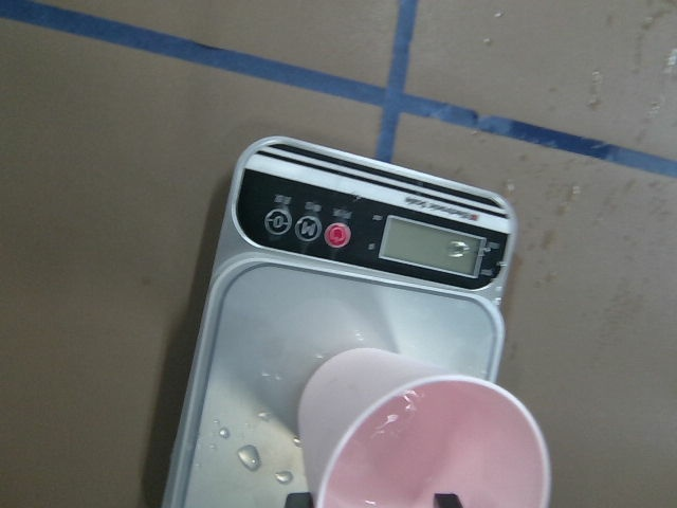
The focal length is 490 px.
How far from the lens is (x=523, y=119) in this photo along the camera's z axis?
27.9 cm

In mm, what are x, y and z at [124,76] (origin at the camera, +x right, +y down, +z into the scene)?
(-98, -83, 225)

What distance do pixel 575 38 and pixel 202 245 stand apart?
0.24m

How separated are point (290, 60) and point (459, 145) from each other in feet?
0.33

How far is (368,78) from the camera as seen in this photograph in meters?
0.25

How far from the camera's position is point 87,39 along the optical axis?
22.0cm

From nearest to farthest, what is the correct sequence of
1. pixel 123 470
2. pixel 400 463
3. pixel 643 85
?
pixel 400 463, pixel 123 470, pixel 643 85

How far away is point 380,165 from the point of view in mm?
238

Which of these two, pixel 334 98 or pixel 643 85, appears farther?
pixel 643 85

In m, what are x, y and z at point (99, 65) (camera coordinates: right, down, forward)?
(-0.108, -0.087, 0.222)

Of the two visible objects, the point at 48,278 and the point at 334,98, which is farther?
the point at 334,98

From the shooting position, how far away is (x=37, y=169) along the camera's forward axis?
21.9 centimetres

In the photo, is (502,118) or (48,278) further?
(502,118)

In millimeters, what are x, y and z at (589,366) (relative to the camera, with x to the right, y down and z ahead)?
(155, 68, 303)

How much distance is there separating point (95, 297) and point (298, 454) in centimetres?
11.8

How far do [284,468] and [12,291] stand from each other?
0.478 feet

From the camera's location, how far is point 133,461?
23.8 centimetres

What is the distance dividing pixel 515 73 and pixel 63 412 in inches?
11.44

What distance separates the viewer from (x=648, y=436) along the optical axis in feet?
1.05

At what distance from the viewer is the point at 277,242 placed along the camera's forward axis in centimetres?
22.9

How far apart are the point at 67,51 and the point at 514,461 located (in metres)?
0.26

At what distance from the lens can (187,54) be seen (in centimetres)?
23.2

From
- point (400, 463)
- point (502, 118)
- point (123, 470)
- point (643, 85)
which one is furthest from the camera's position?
point (643, 85)
